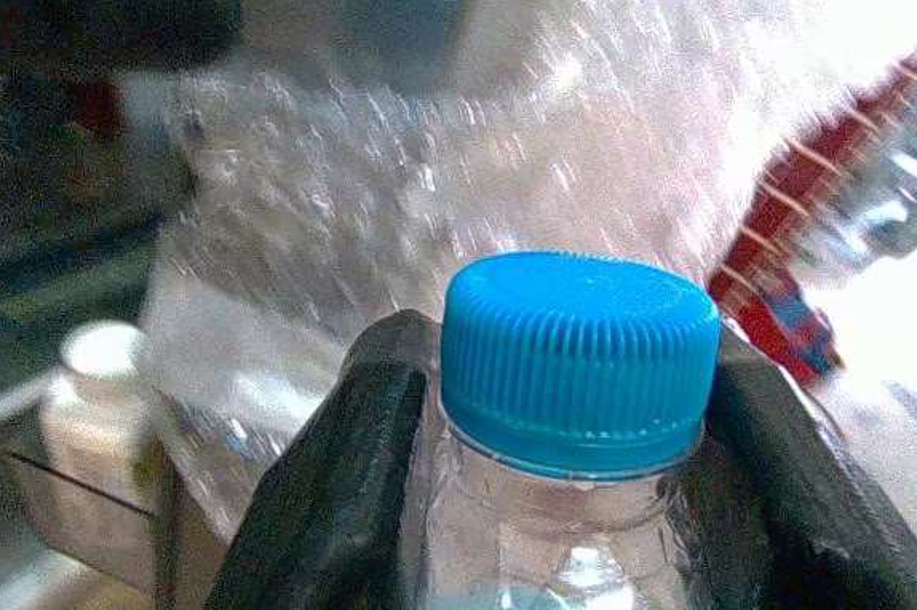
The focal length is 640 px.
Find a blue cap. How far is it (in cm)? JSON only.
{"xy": [574, 352], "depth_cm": 6.1}
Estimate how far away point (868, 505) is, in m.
0.060
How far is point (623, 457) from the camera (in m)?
0.065
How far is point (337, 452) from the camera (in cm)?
6.3
